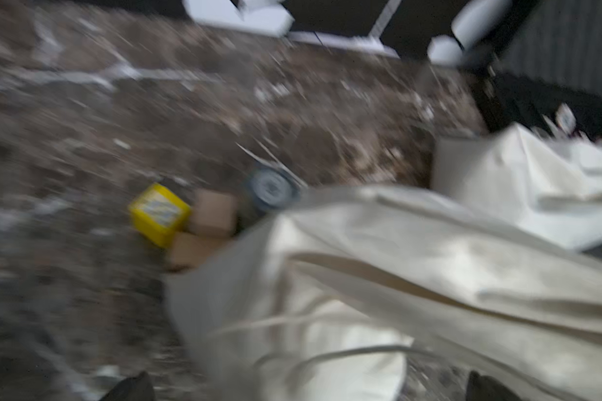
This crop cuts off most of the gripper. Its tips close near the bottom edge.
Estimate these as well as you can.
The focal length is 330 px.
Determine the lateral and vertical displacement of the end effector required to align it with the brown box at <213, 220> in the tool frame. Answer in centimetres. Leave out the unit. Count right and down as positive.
(-7.3, 3.7)
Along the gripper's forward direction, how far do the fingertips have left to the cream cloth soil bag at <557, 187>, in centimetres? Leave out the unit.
24.4
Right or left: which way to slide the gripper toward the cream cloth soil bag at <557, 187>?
right
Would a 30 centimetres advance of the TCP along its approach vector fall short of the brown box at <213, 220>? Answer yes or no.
No
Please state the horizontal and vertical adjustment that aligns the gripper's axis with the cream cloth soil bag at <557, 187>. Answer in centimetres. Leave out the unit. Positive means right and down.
(25.6, 4.9)
